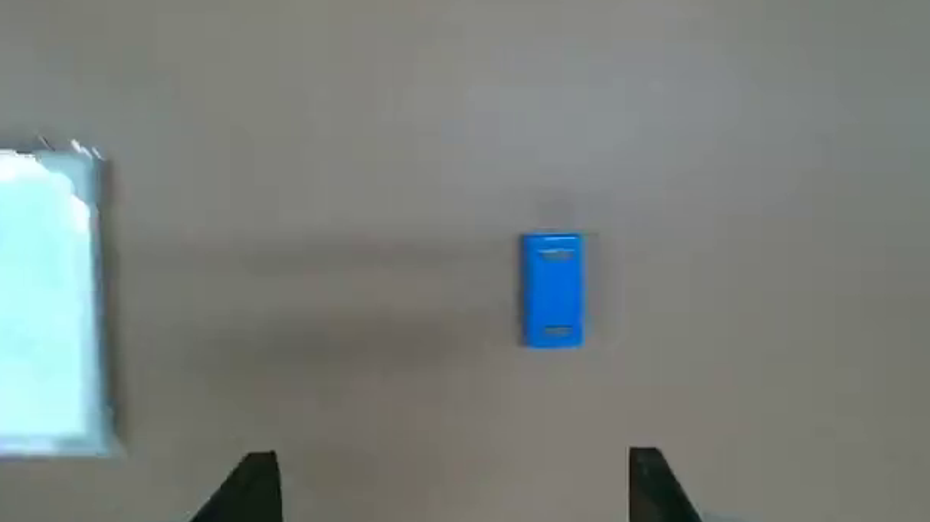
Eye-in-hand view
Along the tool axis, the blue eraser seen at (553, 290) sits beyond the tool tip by 0.401 m.
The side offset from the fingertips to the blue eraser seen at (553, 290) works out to 0.065 m right.
